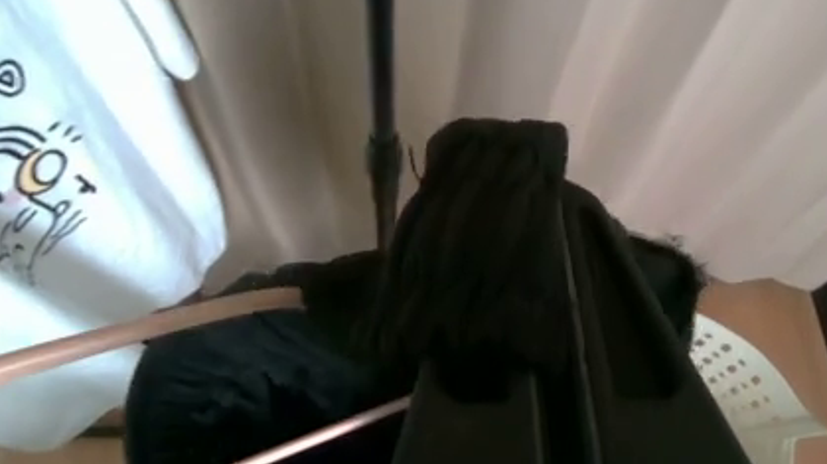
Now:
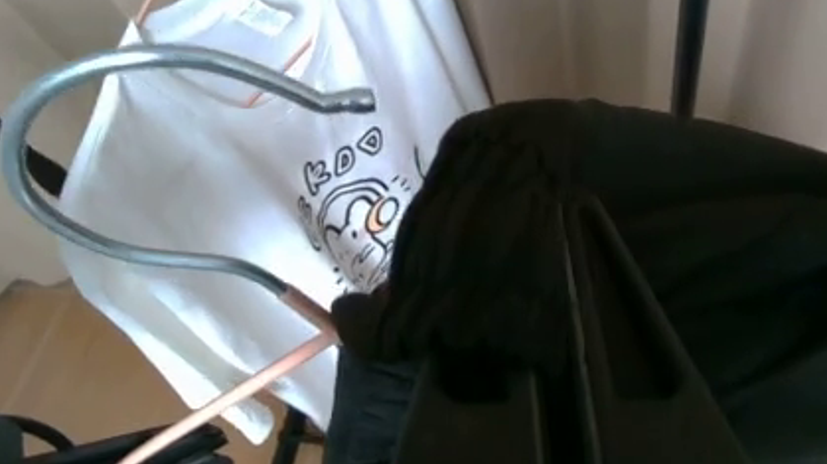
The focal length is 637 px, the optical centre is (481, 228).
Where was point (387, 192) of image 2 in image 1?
[45, 143]
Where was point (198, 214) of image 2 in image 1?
out of view
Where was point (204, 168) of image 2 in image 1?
out of view
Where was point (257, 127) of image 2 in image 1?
out of view
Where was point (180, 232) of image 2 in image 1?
out of view
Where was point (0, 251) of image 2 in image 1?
out of view
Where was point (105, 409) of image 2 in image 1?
out of view
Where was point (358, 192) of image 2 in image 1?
out of view
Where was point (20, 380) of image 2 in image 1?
out of view
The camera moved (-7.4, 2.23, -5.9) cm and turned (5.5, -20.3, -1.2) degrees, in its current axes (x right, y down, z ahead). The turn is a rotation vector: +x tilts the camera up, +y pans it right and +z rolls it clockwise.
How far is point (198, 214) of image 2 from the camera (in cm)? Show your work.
Same point in image 1: out of view, so can't triangulate
Estimated depth ~ 67.9 cm
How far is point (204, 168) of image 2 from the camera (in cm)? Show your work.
Same point in image 1: out of view, so can't triangulate
Estimated depth ~ 66.7 cm
